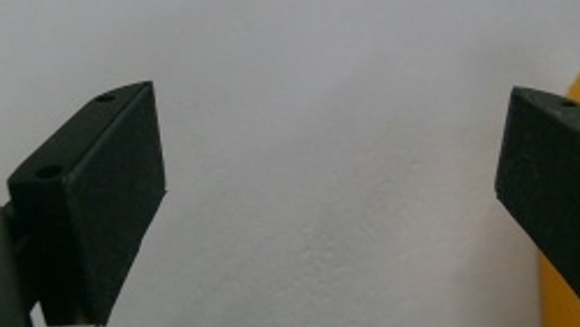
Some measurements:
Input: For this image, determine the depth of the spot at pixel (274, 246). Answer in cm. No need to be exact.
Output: 17 cm
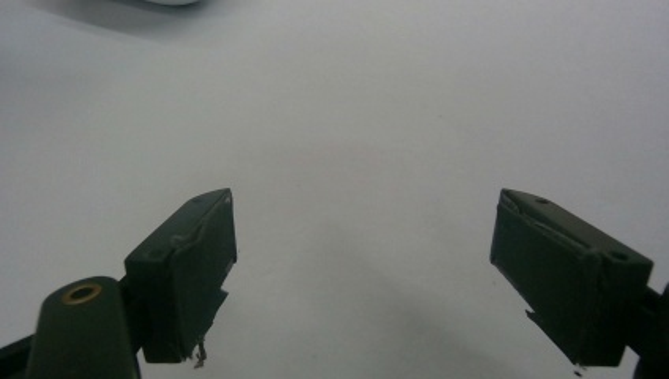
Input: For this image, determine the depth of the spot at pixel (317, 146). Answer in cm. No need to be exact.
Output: 18 cm
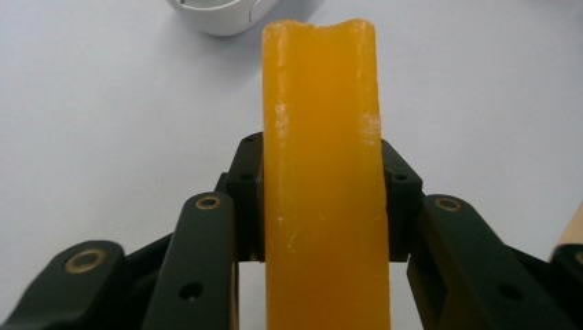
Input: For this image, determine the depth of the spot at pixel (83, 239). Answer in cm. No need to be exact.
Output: 20 cm
